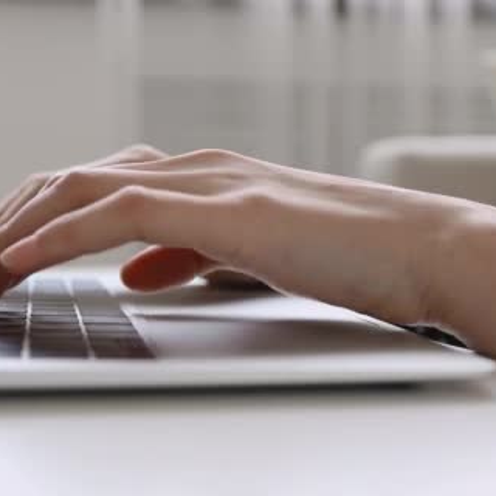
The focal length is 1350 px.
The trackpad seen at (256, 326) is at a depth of 41.5 cm.
